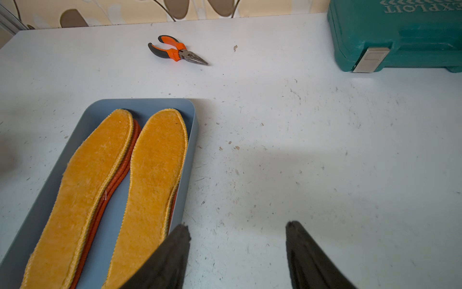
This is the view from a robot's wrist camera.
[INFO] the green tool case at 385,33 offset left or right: right 9 inches
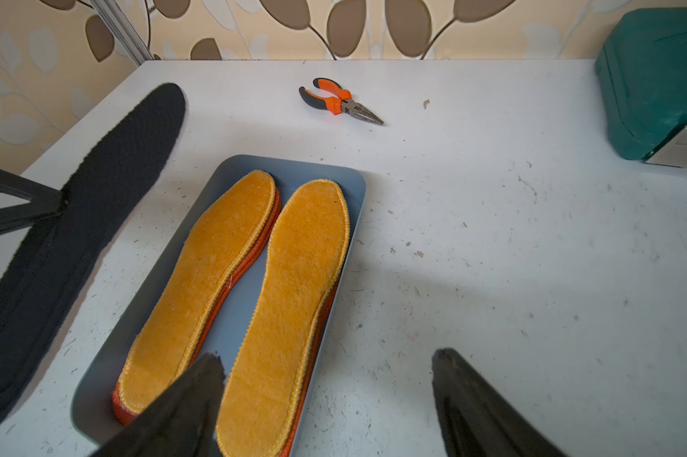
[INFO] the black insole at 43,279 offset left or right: left 7 inches
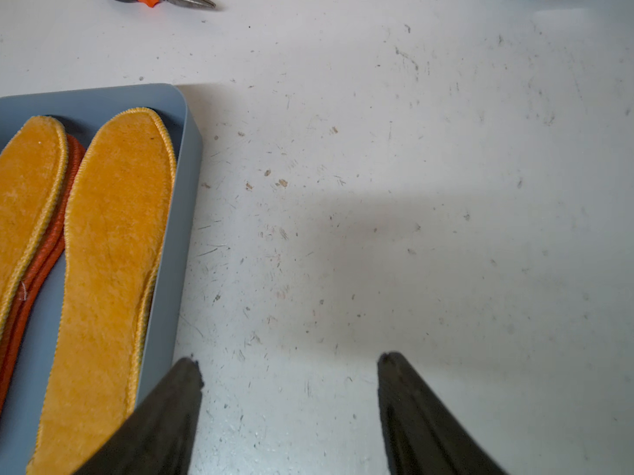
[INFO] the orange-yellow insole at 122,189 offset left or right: left 4 inches
